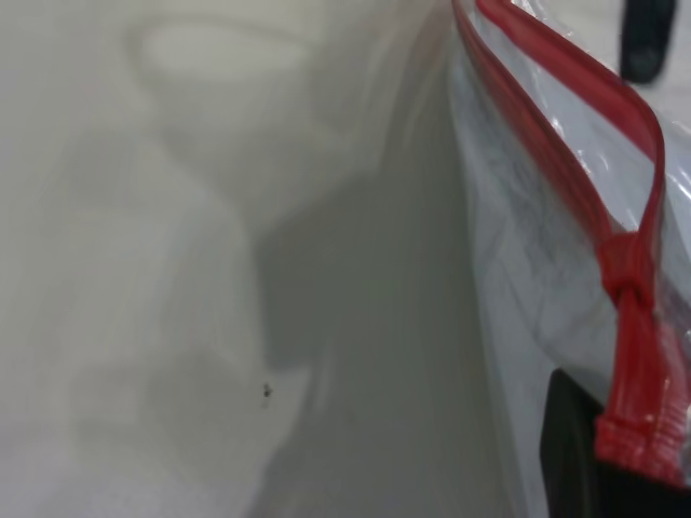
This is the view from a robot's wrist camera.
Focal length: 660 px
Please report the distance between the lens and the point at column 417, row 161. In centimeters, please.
Looks like 29 centimeters.
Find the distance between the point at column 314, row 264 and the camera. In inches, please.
Roughly 10 inches from the viewpoint.
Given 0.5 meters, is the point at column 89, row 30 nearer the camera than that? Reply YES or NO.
YES
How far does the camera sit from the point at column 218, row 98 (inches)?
Around 11 inches.
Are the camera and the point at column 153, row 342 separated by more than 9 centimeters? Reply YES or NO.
YES
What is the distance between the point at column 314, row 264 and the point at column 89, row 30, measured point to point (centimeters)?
The distance is about 13 centimeters.
